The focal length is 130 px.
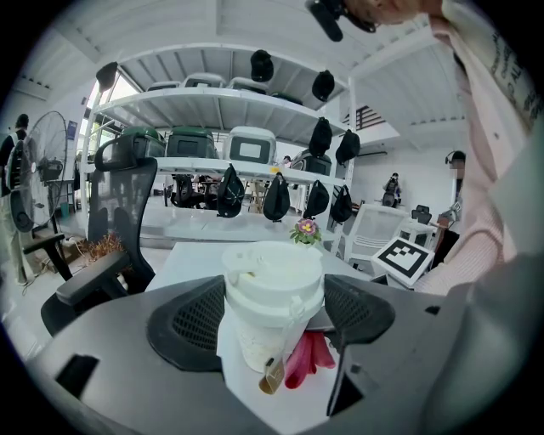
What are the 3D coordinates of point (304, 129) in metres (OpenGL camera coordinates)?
(0.250, 0.725, -0.937)

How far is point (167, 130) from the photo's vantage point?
88.6 cm

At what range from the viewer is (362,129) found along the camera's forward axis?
3068 millimetres

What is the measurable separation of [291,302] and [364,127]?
16.012ft

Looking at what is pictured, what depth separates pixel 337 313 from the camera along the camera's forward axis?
6.9cm

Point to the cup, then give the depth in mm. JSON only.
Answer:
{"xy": [272, 302], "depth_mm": 64}

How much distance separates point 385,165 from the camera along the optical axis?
10.144ft

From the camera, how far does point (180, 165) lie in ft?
1.798

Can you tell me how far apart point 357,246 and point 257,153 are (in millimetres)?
1095

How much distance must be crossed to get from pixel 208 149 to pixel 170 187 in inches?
65.53

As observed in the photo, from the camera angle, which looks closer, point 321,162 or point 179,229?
point 179,229

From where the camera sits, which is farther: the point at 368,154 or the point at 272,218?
the point at 368,154

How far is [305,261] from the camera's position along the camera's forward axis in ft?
0.301

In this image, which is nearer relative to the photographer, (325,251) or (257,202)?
(325,251)

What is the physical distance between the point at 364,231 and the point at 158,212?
170.9cm

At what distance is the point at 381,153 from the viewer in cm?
317.9

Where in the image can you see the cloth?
[308, 358]

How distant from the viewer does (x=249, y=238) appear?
740 millimetres

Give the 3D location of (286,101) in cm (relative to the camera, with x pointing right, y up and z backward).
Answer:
(6.8, 68.8, -61.5)
